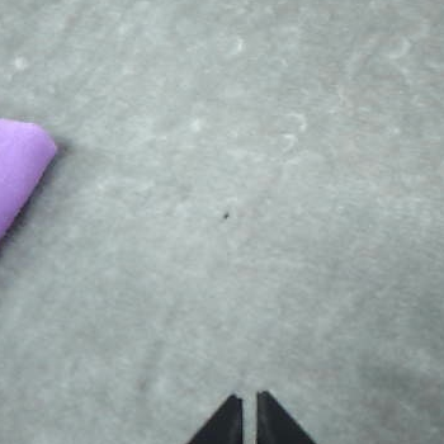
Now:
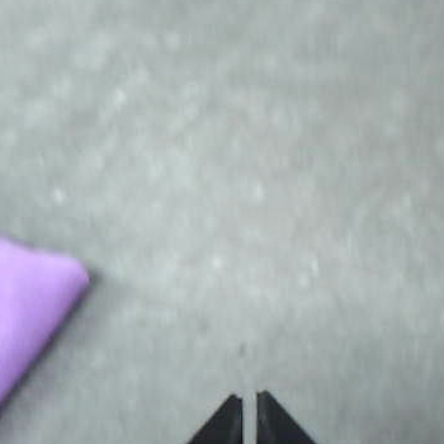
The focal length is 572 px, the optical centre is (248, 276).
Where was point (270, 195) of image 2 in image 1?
[253, 48]
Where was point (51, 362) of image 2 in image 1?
[23, 236]
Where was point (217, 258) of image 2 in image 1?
[196, 119]
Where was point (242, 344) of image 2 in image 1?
[226, 209]
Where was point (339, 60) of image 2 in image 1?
out of view
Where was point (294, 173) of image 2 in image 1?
[279, 21]
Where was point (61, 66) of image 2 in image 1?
out of view
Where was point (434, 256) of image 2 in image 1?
[433, 104]
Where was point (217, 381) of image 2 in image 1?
[200, 246]
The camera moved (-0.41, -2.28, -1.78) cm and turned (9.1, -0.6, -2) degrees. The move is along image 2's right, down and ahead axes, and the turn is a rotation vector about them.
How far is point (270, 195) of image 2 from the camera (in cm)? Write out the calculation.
Match in image 1: (253, 48)
Lens distortion: small
Corrected for the turn = (253, 48) rotated by (-9.1, 0.6, 2) degrees = (265, 148)
Shift in y = 148 - 195 = -47 px
Pixels from centre = 148 - 276 = -128 px
Depth = (focal length · move down - pixels from centre · move ahead) / shift = (572 · (-2.28) - (-128) · (-1.78)) / (-47) = (-1304.16 - 227.84) / (-47) = -1532 / (-47) = 32.6 cm
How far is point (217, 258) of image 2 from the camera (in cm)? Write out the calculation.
Match in image 1: (196, 119)
Lens distortion: small
Corrected for the turn = (196, 119) rotated by (-9.1, 0.6, 2) degrees = (207, 212)
Shift in y = 212 - 258 = -46 px
Pixels from centre = 212 - 276 = -64 px
Depth = (focal length · move down - pixels from centre · move ahead) / shift = (572 · (-2.28) - (-64) · (-1.78)) / (-46) = (-1304.16 - 113.92) / (-46) = -1418.08 / (-46) = 30.8 cm
